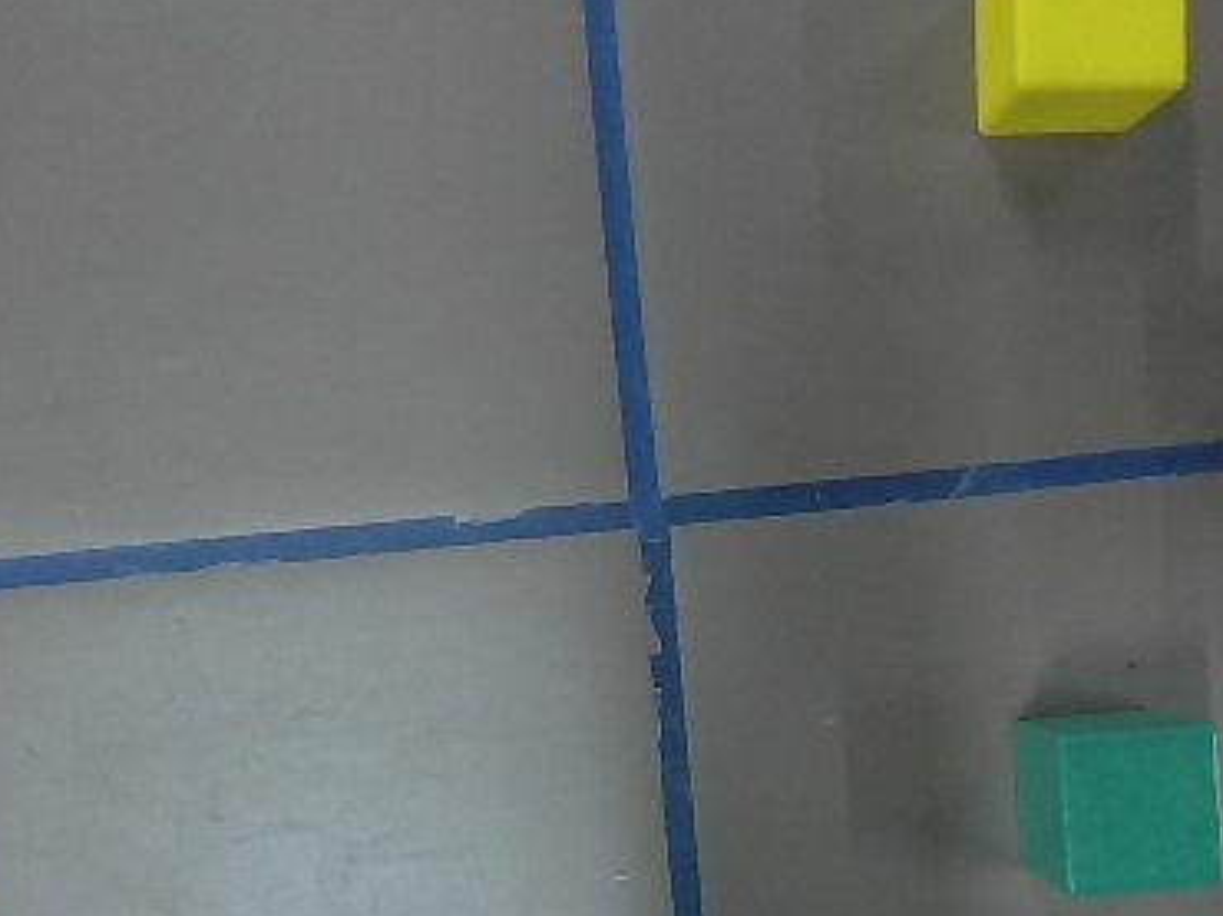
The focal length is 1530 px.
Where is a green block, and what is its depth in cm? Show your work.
Location: (1118, 785)
Edges: (1018, 810), (1220, 796)
Span in the image = √((1220 − 1018)² + (810 − 796)²) = 202 px
Physical span ≈ 6.0 cm
Distance = focal length × physical span / span in the image = 1530 × 6.0 / 202 = 45.4 cm
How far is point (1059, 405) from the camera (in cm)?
49.6
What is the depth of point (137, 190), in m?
0.485
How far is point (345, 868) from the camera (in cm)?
50.2
